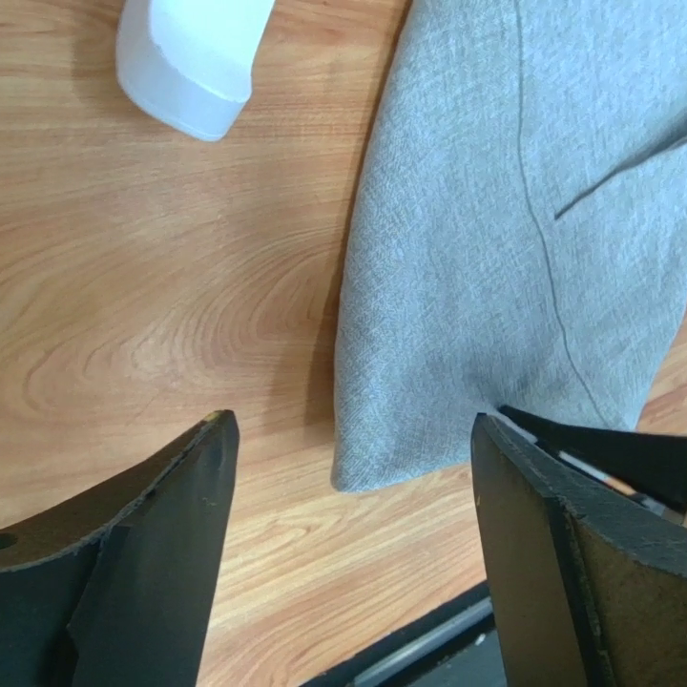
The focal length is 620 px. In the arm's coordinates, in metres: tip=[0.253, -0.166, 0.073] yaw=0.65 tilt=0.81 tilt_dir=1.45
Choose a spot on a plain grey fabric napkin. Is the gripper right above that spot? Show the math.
Plain grey fabric napkin: at (571, 111)
Spot straight below the gripper: (229, 351)
Error right in the picture ≈ 0.161 m
Error up in the picture ≈ 0.078 m
Picture right, in the arm's axes = (cos(yaw), sin(yaw)) = (cos(0.65), sin(0.65)) = (0.796, 0.605)
Picture up, in the arm's axes = (-sin(yaw), cos(yaw)) = (-0.605, 0.796)
Move = error right × picture right + error up × picture up = 0.161 × (0.796, 0.605) + 0.078 × (-0.605, 0.796) = (0.081, 0.159) m
Goal = tip + move = (0.253, -0.166) + (0.081, 0.159) = (0.334, -0.007) m
Distance to move = √(0.081² + 0.159²) = 0.178 m
Lined up (within 0.02 m)? 0.178 ≥ 0.02, so no
